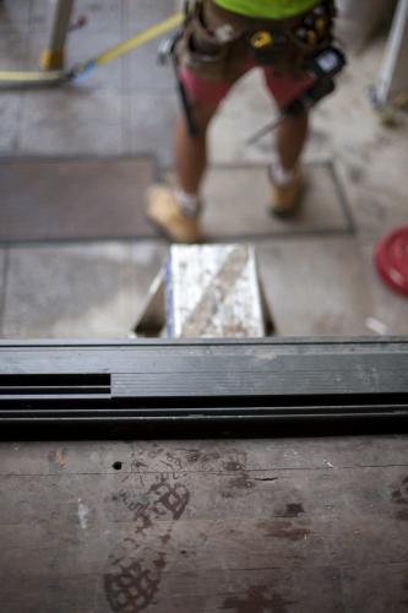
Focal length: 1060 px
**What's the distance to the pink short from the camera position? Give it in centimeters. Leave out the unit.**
340

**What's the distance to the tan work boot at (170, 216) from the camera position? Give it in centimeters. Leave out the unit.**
383

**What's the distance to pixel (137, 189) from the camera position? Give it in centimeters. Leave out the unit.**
395

